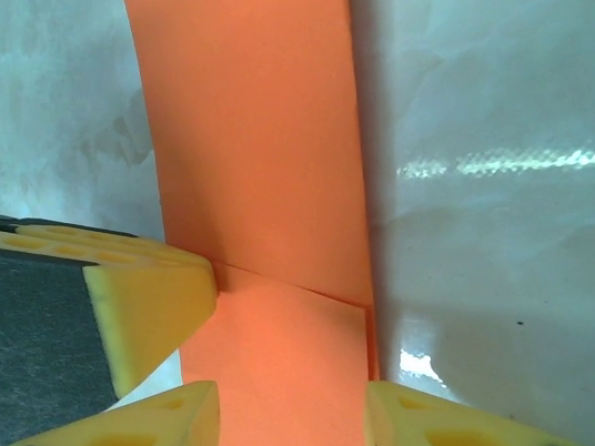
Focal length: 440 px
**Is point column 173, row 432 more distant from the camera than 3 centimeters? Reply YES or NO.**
YES

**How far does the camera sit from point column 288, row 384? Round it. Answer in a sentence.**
The z-distance from the camera to point column 288, row 384 is 13 centimeters.

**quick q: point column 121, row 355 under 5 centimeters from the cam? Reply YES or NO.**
NO

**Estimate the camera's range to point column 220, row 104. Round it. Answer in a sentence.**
The range from the camera to point column 220, row 104 is 13 centimeters.

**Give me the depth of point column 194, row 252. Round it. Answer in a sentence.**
The camera's distance to point column 194, row 252 comes out to 15 centimeters.

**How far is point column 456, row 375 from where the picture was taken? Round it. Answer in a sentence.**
Point column 456, row 375 sits 10 centimeters from the camera.

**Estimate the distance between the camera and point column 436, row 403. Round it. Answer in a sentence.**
The camera is separated from point column 436, row 403 by 8 centimeters.

